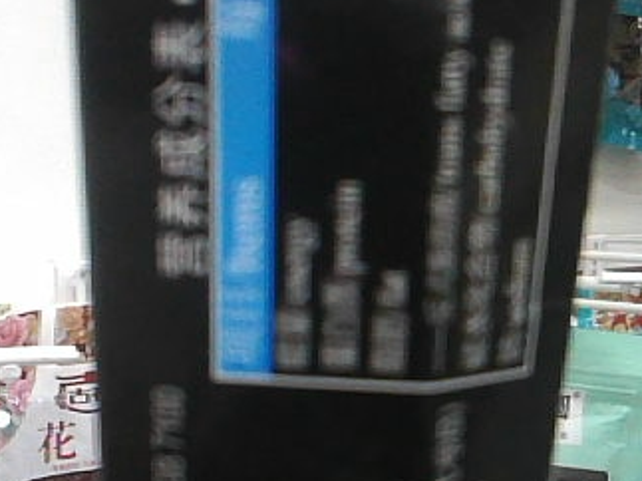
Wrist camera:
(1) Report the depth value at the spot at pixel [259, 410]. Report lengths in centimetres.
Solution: 7.1
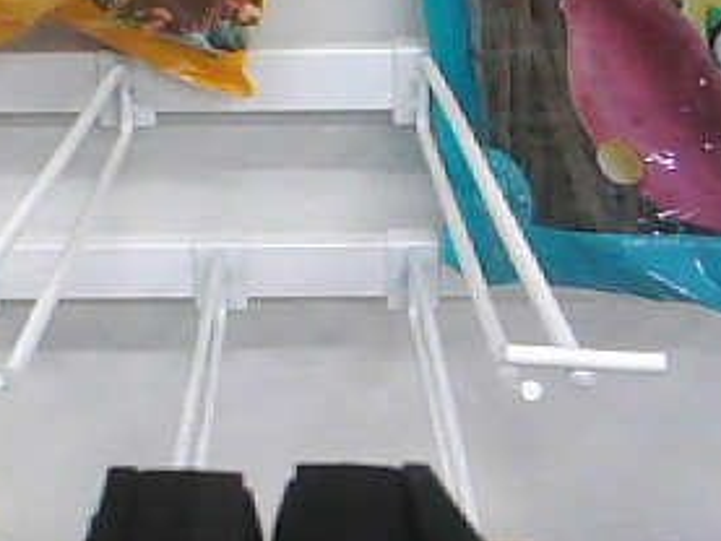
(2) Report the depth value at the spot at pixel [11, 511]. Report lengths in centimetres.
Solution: 70.7
